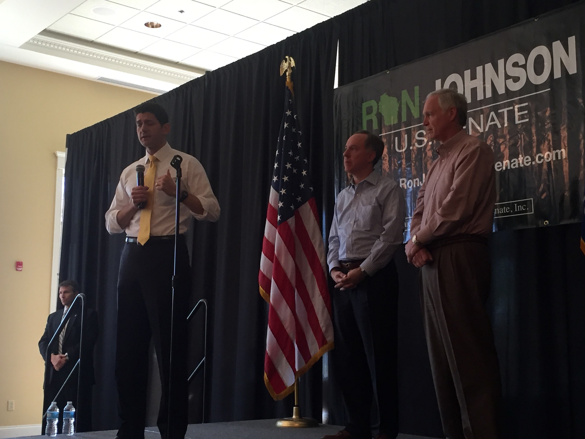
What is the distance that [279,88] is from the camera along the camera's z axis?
4898 millimetres

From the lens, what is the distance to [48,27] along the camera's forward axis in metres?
6.91

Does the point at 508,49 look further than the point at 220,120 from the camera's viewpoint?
No

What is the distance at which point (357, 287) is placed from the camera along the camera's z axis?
307cm

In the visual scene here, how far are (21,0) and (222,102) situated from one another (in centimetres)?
231

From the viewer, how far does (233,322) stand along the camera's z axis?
4.91 metres

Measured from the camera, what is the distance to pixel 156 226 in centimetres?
287

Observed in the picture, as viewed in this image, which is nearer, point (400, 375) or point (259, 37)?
point (400, 375)

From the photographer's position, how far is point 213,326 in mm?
5137

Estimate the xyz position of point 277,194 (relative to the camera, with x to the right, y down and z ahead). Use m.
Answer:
(-0.09, -0.16, 4.02)

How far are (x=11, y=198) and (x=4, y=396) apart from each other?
223 centimetres

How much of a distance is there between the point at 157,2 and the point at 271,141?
2.32 meters

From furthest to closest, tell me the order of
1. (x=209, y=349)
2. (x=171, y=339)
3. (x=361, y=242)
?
1. (x=209, y=349)
2. (x=361, y=242)
3. (x=171, y=339)

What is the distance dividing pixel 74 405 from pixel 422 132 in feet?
13.9

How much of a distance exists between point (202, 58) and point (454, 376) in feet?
19.7

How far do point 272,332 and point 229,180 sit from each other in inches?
68.1

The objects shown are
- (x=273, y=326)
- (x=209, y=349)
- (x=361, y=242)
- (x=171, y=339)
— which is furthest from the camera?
(x=209, y=349)

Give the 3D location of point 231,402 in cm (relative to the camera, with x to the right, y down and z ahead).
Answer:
(-47, 139, 480)

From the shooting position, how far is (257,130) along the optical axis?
505cm

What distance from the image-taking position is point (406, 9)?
156 inches

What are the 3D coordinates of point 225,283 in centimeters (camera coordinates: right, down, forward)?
(-53, 51, 498)

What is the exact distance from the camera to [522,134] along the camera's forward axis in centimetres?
325

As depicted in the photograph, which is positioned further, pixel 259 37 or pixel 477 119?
pixel 259 37
